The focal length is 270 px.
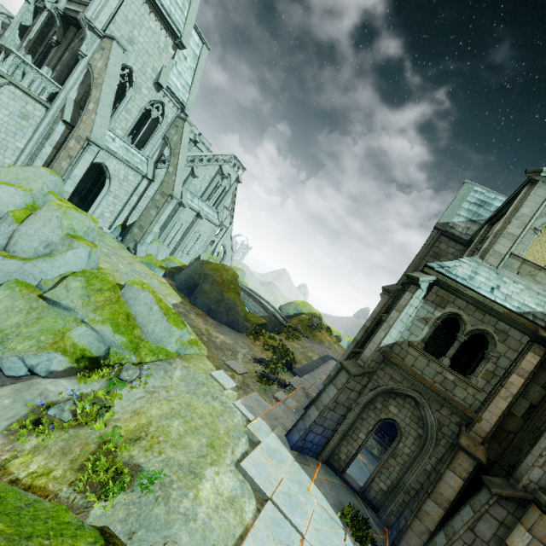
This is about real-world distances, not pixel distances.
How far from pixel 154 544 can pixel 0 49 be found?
81.7ft

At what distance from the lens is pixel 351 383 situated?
10.1 m

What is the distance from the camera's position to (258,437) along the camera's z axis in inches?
373

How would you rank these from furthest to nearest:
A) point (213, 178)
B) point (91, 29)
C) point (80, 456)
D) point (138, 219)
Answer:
point (213, 178) → point (138, 219) → point (91, 29) → point (80, 456)

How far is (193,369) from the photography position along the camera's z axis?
1136 cm

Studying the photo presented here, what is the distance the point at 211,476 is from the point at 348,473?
6.69 metres

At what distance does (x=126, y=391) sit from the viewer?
8.65m

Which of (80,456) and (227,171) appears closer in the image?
(80,456)

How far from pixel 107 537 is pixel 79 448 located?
4.10 meters

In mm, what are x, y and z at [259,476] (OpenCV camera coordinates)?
(-382, 5881, 7891)

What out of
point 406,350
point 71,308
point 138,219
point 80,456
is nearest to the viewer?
point 80,456

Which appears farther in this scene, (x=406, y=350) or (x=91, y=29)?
(x=91, y=29)

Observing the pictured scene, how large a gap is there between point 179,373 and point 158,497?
4.93 m

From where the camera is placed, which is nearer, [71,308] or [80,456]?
[80,456]

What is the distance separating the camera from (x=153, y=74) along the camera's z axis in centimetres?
2058

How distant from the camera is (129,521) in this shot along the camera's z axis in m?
5.48

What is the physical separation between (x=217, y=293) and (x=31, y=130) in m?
15.7

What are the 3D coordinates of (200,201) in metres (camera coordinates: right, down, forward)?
(-8.38, -8.18, 31.36)

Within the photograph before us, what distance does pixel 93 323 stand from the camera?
35.4ft

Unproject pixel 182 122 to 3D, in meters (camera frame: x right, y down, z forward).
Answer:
(-7.73, -12.81, 23.22)

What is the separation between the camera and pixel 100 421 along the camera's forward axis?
7.35 metres

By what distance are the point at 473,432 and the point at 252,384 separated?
28.9 ft

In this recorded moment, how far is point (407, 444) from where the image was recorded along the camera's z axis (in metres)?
9.82
